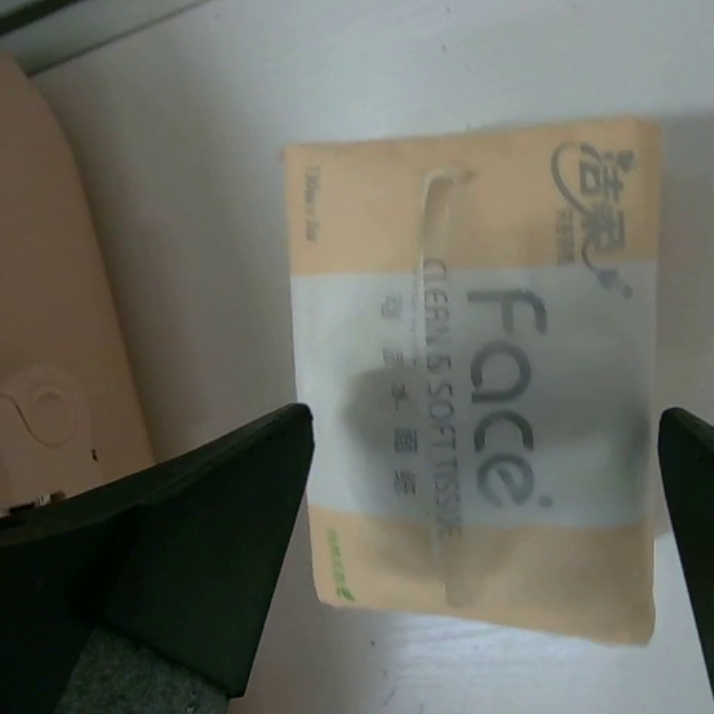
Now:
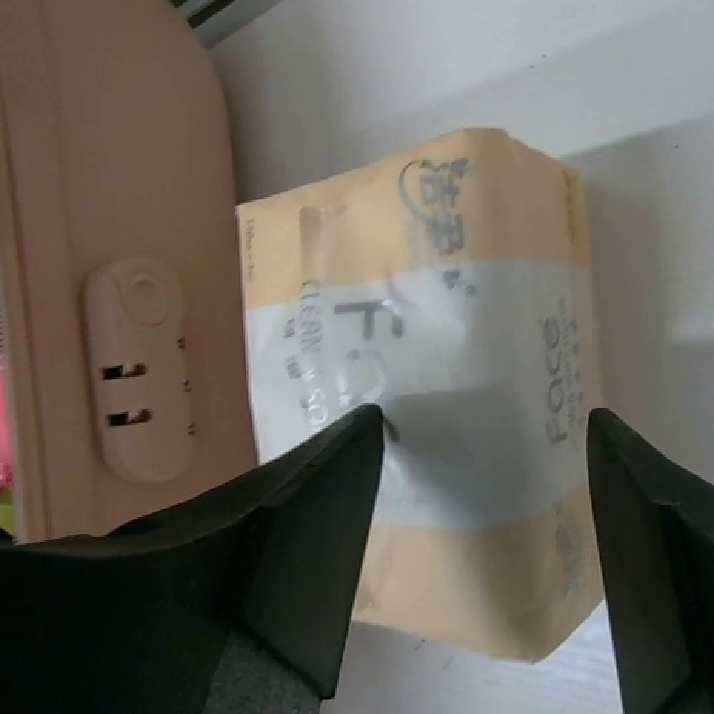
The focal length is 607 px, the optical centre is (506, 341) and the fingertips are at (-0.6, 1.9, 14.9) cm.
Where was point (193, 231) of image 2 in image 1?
[77, 324]
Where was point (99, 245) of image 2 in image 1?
out of view
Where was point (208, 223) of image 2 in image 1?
[89, 318]
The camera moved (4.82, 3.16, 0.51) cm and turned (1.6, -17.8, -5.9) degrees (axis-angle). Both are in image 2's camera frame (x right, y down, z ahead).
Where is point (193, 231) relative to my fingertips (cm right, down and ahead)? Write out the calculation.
Same point in image 1: (77, 324)
Lens distortion: small
With the camera's turn undone = (77, 324) rotated by (-1.6, 17.8, 5.9) degrees = (318, 313)
Disparity in x = 318 − 193 = 125 px
Pixels from centre = 318 − 506 = -188 px
Depth = (focal length × move right − pixels from centre × move ahead) ÷ disparity = (607 × 4.82 − (-188) × 0.51) ÷ 125 = (2925.74 − (-95.88)) ÷ 125 = 3021.62 ÷ 125 = 24.2 cm
Right of the camera = (x − centre x) × depth ÷ focal length = (193 − 506) × 24.2 ÷ 607 = -12.5 cm
Down from the camera = (y − centre y) × depth ÷ focal length = (231 − 341) × 24.2 ÷ 607 = -4.4 cm
From the fingertips = (right, down, depth) − fingertips = (-12.5, -4.4, 24.2) − (-0.6, 1.9, 14.9) = (-11.9, -6.3, 9.3) cm
Between the fingers? no
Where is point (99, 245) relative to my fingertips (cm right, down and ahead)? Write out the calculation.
Same point in image 1: out of view, so can't triangulate
Depth by eye ≈ 20.7 cm
Right of the camera ≈ -14.1 cm
Down from the camera ≈ -3.3 cm
From the fingertips = (right, down, depth) − fingertips = (-14.1, -3.3, 20.7) − (-0.6, 1.9, 14.9) = (-13.5, -5.2, 5.8) cm
Between the fingers? no
